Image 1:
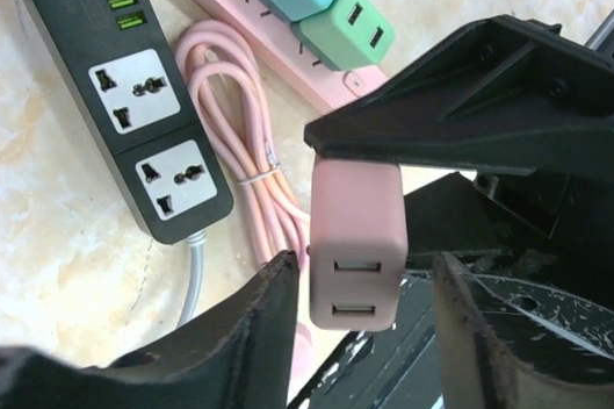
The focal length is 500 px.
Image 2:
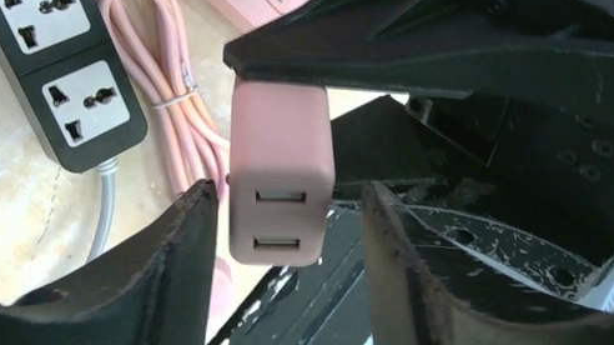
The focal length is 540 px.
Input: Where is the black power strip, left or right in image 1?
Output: left
